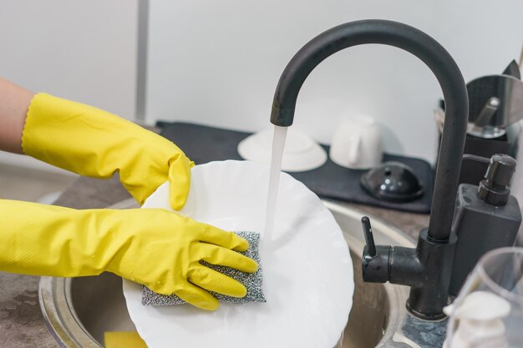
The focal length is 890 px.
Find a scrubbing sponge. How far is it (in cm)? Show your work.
Position in the image: (231, 272)
Edges: (144, 305), (261, 266)
Size in the image = √((261 − 144)² + (305 − 266)²) = 123 px
Real size ≈ 13.9 cm
Distance = focal length × real size / size in the image = 890 × 13.9 / 123 = 100.6 cm
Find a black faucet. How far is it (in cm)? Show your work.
Position in the image: (436, 235)
Edges: (363, 20), (444, 315)
Size in the image = √((444 − 363)² + (315 − 20)²) = 306 px
Real size ≈ 33.0 cm
Distance = focal length × real size / size in the image = 890 × 33.0 / 306 = 96.0 cm
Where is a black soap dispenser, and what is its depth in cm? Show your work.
Position in the image: (484, 216)
Edges: (455, 295), (505, 154)
Size in the image = √((505 − 455)² + (295 − 154)²) = 150 px
Real size ≈ 17.2 cm
Distance = focal length × real size / size in the image = 890 × 17.2 / 150 = 102.1 cm
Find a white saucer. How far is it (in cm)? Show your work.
Position in the image: (291, 151)
Edges: (238, 144), (326, 156)
Size in the image = √((326 − 238)² + (156 − 144)²) = 89 px
Real size ≈ 13.6 cm
Distance = focal length × real size / size in the image = 890 × 13.6 / 89 = 136.0 cm
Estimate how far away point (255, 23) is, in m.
1.404
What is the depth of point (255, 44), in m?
1.418
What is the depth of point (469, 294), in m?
0.783
